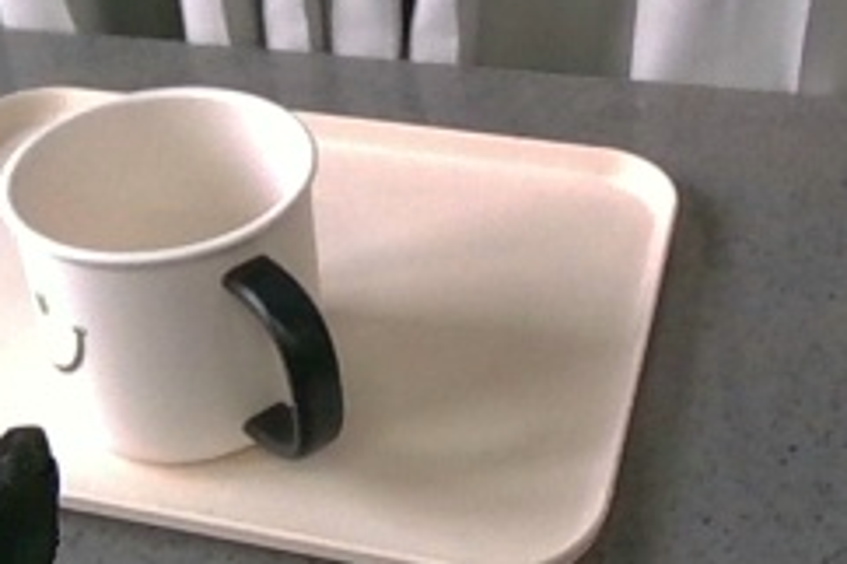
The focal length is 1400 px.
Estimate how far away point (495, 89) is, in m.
0.64
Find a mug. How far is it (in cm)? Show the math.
Pixel: (159, 201)
Edge pixels: (148, 91), (187, 460)
Size in the image = √((187 − 148)² + (460 − 91)²) = 371 px
Real size ≈ 11.8 cm
Distance from the camera = focal length × real size / size in the image = 1400 × 11.8 / 371 = 44.5 cm
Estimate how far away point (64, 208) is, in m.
0.43
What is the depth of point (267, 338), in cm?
40.2
